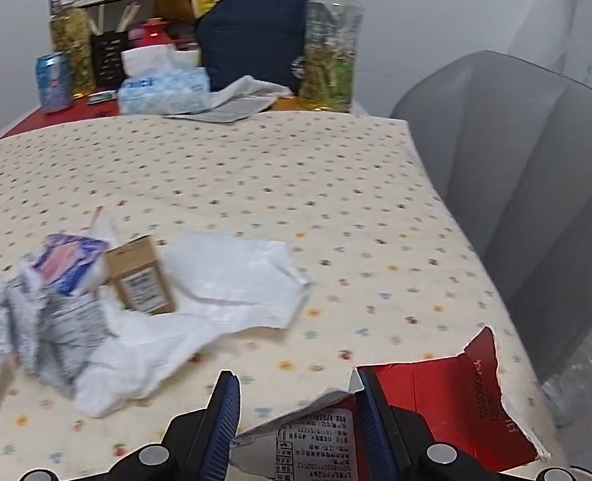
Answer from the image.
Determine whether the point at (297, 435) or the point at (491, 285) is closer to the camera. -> the point at (297, 435)
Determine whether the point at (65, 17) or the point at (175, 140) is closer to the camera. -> the point at (175, 140)
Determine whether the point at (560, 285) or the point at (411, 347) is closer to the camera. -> the point at (411, 347)
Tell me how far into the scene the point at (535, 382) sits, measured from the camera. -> approx. 9 inches
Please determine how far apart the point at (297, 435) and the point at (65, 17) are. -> approx. 33 inches
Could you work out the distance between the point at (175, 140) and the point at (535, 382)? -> approx. 18 inches
